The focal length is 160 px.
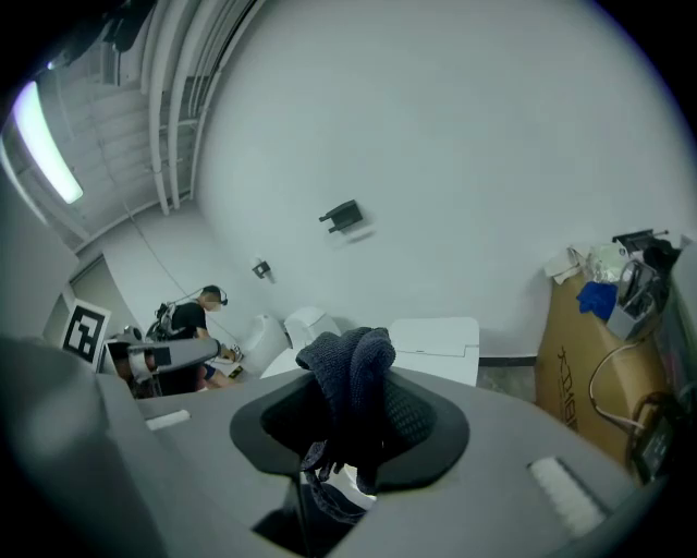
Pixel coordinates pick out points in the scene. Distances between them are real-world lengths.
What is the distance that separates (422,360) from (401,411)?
23.31 inches

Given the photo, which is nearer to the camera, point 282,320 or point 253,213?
point 253,213

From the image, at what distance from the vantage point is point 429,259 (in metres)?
0.67

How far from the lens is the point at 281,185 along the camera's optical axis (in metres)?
0.85

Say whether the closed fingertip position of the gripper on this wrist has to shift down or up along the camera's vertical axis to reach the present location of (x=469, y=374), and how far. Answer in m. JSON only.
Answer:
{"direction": "down", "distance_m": 0.232}

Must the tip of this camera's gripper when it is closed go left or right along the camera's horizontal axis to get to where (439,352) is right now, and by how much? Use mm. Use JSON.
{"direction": "right", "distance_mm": 347}

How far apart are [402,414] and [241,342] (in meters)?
2.72

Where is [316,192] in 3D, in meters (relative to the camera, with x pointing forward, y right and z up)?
(0.767, -0.166, 0.472)

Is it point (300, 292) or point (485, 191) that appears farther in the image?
point (300, 292)

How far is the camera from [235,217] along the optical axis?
53.13 inches

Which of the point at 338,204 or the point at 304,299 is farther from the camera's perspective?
the point at 304,299

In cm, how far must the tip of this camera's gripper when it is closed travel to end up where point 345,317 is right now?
117.8

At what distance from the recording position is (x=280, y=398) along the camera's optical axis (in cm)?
6.3

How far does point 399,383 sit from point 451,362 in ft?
1.87

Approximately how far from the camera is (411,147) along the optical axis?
17.91 inches

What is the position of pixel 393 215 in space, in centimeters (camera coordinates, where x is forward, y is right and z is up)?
(64.3, 18.8, 29.0)

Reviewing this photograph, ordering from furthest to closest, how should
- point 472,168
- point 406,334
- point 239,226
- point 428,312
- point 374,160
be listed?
point 239,226 → point 428,312 → point 406,334 → point 374,160 → point 472,168

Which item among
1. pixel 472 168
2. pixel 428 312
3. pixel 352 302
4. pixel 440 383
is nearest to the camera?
pixel 440 383

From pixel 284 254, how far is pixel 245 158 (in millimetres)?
768

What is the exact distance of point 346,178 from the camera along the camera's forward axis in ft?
2.13

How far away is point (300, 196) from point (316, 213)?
5.49 inches

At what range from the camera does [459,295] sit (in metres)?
0.67

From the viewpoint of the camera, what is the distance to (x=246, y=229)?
1351mm

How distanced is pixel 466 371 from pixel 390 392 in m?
0.55

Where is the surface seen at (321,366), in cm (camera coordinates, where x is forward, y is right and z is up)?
(8.7, -1.5, -4.7)

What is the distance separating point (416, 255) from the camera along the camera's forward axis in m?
0.69

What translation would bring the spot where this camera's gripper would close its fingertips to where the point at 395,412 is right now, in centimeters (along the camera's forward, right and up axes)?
(-3.3, 3.2, -1.6)
